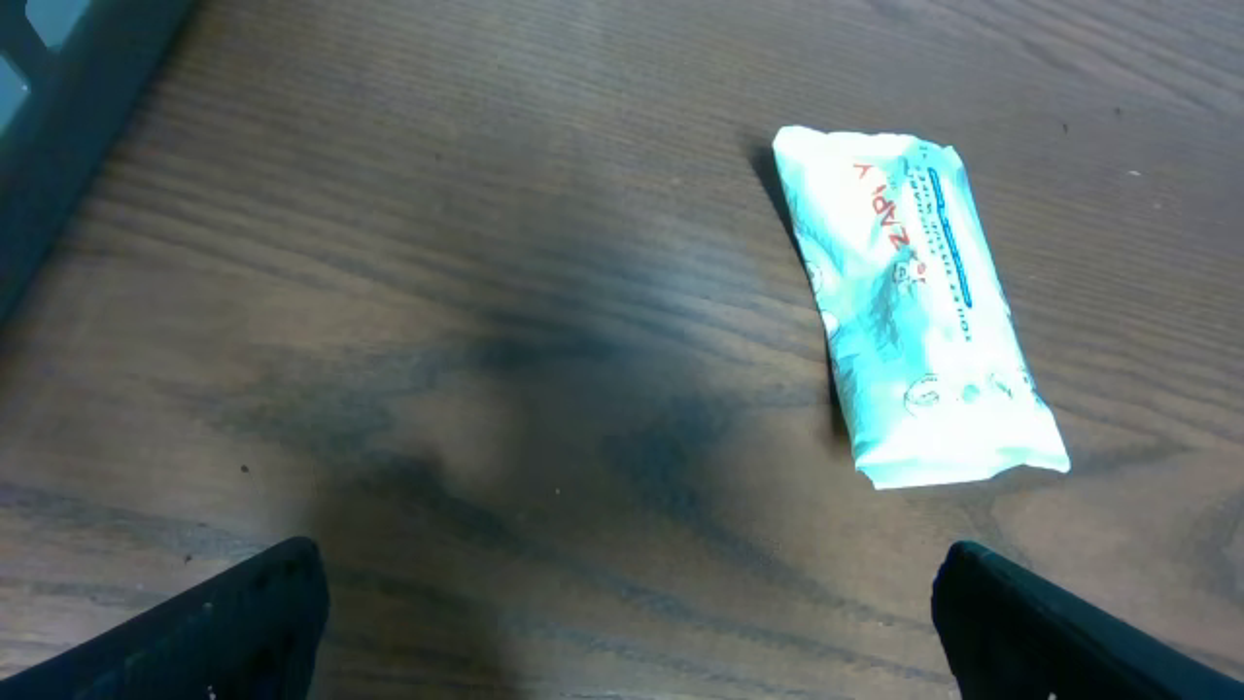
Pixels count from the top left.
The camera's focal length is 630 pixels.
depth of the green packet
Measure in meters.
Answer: Its depth is about 0.181m.
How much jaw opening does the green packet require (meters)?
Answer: Roughly 0.055m.
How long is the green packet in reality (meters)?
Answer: About 0.115m.
